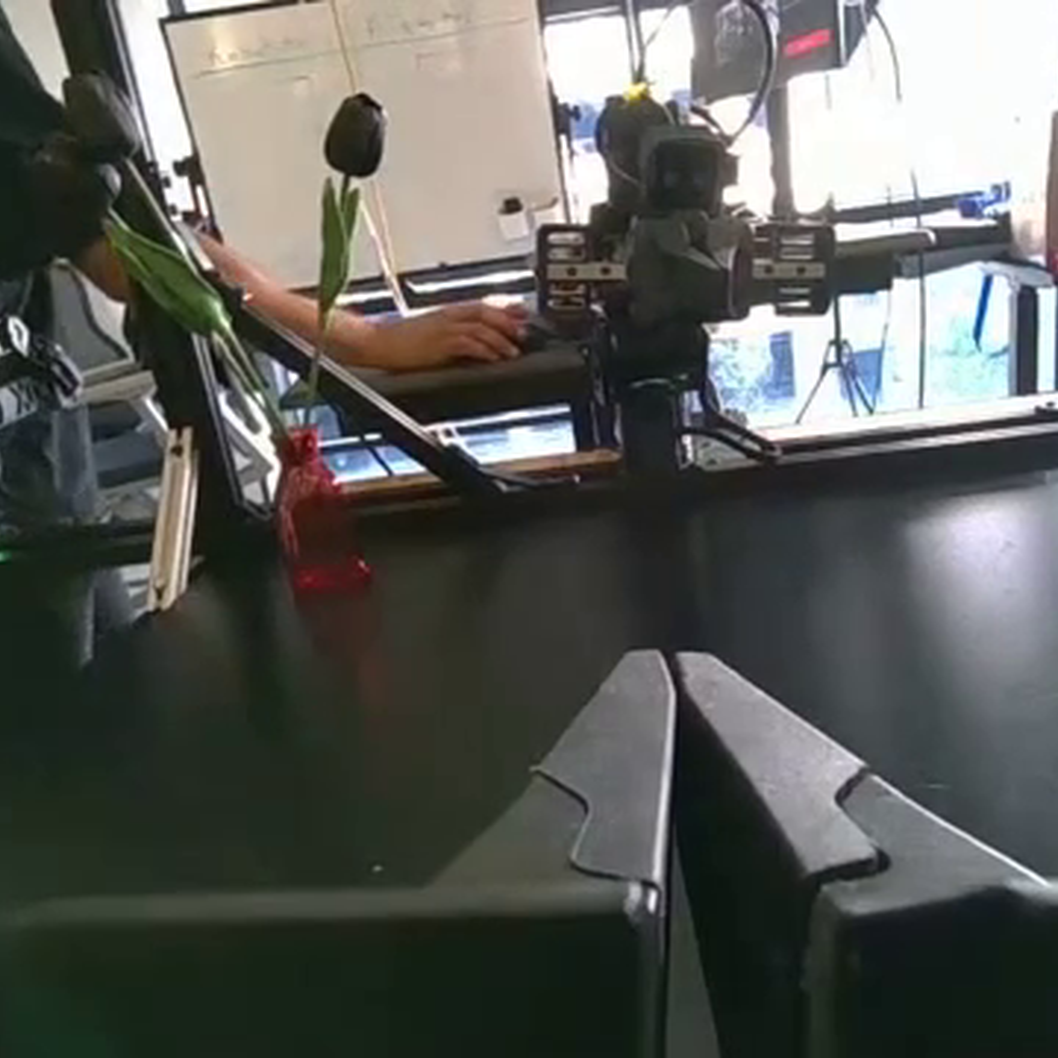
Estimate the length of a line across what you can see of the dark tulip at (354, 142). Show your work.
Physical size ≈ 4.8 cm
Endpoints: (350, 178), (360, 93)
Size in the image = √((360 - 350)² + (178 - 93)²) = 86 px
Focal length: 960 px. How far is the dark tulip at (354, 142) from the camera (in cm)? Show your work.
Distance from the camera = focal length · physical size / size in the image = 960 · 4.8 / 86 = 53.6 cm
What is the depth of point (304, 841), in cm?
40.0
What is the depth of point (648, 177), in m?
0.587
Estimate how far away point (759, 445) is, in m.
0.777
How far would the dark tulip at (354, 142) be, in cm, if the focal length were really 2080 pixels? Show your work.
Distance from the camera = focal length · physical size / size in the image = 2080 · 4.8 / 86 = 116.1 cm
